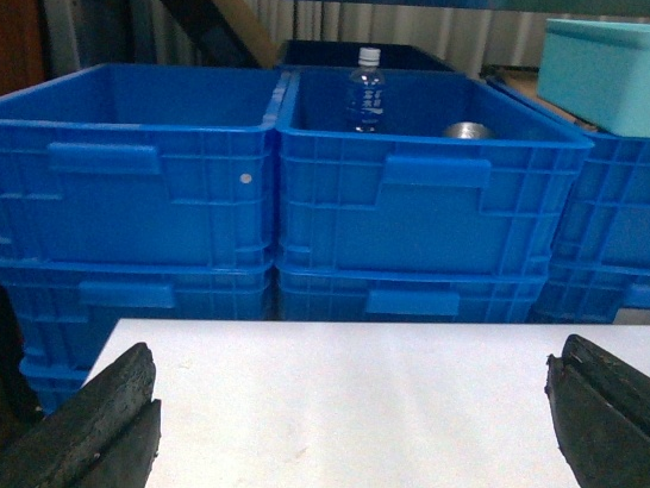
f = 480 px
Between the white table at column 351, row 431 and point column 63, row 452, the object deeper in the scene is the white table at column 351, row 431.
